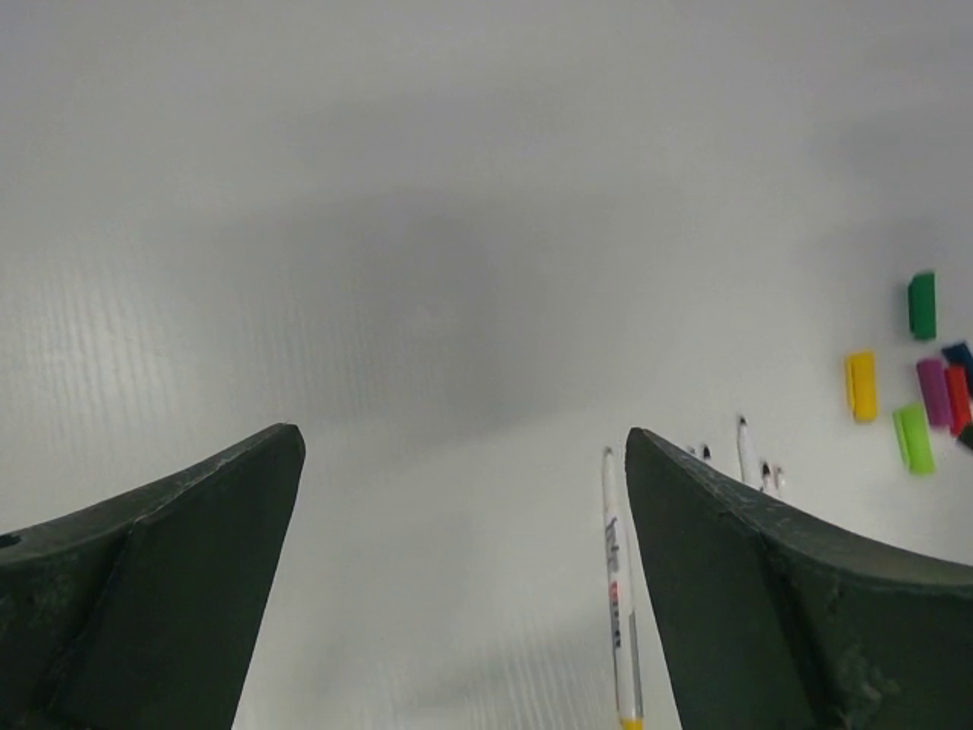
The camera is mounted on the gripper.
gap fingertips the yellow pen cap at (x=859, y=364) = 29.2 centimeters
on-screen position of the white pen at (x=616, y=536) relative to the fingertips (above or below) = below
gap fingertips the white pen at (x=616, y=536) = 16.5 centimeters
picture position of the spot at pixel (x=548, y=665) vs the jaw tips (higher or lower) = lower
